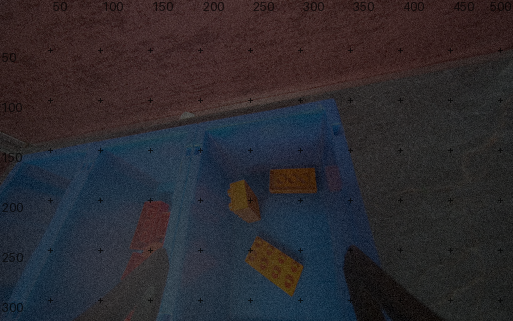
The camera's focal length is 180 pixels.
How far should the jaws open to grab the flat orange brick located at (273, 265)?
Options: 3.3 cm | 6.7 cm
3.3 cm

